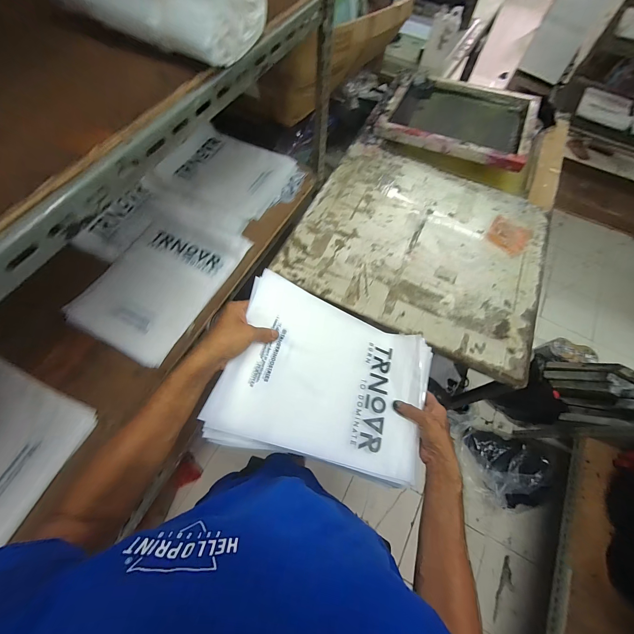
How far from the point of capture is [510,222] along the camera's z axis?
2.831 feet

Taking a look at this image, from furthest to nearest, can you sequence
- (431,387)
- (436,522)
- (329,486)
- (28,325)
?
(329,486) > (431,387) > (28,325) > (436,522)

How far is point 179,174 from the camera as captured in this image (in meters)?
0.832

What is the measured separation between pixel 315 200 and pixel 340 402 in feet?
2.125

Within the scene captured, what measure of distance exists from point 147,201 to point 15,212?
22.51 inches

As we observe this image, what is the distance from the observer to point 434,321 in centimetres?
73.6

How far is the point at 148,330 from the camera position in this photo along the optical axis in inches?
25.22

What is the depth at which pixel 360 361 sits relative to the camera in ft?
1.721

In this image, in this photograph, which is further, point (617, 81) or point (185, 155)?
point (617, 81)

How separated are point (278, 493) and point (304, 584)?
3.54 inches

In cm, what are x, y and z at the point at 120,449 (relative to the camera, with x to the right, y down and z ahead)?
(-22.8, 15.4, 33.0)

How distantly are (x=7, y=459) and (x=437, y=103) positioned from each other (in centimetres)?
159.9

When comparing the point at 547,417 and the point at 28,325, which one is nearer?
the point at 28,325

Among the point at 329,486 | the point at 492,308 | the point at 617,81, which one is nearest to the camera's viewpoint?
the point at 492,308

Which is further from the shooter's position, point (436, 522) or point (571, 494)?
point (571, 494)

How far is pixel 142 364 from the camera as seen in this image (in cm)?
60.9

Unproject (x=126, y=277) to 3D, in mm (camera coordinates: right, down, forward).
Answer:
(-456, -96, 681)

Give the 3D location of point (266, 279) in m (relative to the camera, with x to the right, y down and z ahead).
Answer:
(-0.083, -0.063, 0.465)

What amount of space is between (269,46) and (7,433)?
0.836 m

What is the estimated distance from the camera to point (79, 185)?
0.311 meters

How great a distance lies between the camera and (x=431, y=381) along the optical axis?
1.001 m

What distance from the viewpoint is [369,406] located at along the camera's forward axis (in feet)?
1.647

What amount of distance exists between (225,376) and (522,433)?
1477mm
